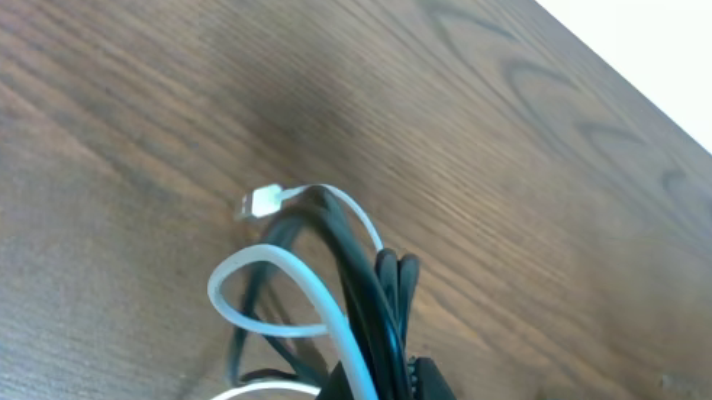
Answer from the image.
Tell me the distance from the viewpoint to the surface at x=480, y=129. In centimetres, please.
39.2cm
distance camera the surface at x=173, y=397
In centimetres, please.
24.6cm
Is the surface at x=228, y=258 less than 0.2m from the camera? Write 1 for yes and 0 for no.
0
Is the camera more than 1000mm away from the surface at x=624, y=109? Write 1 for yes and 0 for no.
0
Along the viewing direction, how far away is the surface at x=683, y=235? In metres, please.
0.491m
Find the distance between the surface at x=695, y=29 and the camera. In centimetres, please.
43.9cm
